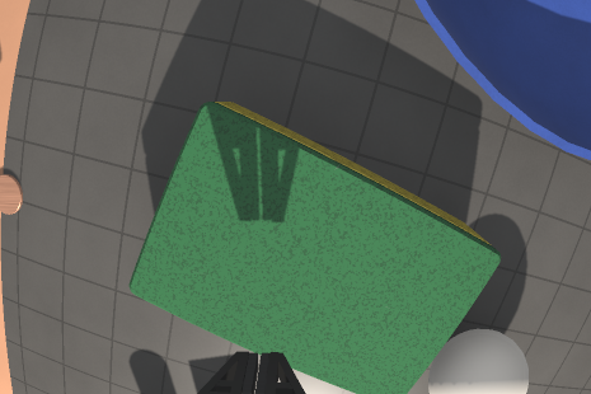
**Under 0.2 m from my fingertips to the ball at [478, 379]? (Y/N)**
Y.

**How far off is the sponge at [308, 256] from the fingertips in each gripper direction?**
0.013 m to the right, 0.022 m up and 0.023 m forward.

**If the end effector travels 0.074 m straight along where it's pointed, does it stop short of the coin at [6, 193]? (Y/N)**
N.

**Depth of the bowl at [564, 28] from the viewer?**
0.127 m.

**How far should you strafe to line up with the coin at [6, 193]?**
0.121 m to the left.

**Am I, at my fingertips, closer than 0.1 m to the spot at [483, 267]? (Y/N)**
Y.

